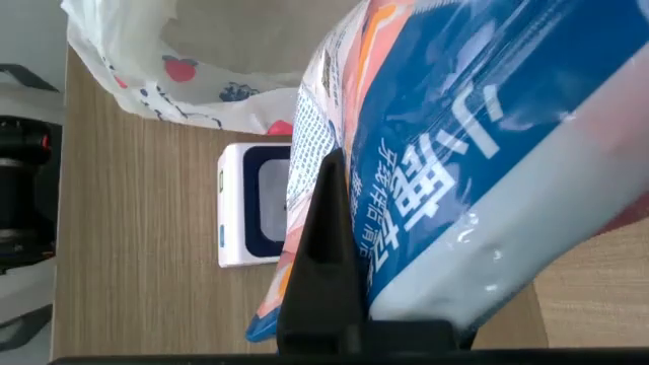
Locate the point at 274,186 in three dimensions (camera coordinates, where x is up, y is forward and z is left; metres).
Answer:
(-0.005, 0.249, 0.039)

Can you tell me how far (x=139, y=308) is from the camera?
0.25m

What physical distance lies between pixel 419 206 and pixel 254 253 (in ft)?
0.62

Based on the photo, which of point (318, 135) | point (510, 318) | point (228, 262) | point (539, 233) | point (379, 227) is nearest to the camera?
point (539, 233)

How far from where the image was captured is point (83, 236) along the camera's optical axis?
9.63 inches

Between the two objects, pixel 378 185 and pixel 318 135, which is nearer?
pixel 378 185

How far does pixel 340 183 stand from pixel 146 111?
0.24 m

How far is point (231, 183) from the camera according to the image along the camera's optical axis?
24.6 centimetres

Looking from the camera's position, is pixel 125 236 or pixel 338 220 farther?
pixel 125 236

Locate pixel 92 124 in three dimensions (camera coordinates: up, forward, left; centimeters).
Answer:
(4.4, 26.5, 18.9)

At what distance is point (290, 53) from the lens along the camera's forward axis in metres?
0.35

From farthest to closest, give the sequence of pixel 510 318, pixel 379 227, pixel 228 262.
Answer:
pixel 510 318
pixel 228 262
pixel 379 227

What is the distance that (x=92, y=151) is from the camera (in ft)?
0.85

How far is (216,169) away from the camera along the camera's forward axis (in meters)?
0.29

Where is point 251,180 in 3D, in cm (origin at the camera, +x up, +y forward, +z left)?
(-0.1, 24.4, 5.5)

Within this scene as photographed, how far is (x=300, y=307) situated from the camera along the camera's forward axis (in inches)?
2.66

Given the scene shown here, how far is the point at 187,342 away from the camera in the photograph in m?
0.25

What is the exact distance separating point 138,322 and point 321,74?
238 mm

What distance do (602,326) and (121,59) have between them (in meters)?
0.50

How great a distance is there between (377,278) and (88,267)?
0.848ft

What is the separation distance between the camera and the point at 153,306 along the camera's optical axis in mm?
251

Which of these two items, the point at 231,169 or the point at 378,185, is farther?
the point at 231,169
